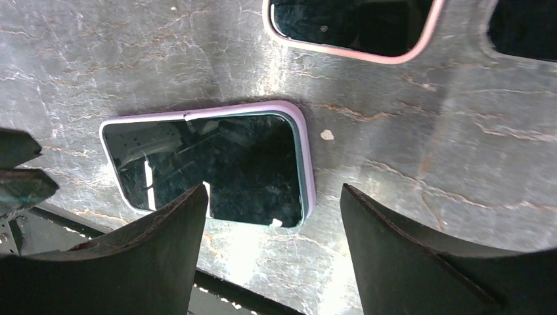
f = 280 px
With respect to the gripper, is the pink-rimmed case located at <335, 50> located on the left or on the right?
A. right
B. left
A.
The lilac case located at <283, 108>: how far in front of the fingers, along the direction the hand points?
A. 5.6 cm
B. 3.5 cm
B.
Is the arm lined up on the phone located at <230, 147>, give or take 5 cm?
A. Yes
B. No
A.
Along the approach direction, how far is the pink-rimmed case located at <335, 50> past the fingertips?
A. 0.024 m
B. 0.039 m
B.
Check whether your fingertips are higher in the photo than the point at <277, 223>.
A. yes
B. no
A.
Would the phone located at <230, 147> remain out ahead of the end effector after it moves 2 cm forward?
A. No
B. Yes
B.
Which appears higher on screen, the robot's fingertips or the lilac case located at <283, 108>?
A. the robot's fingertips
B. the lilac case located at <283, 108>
B.
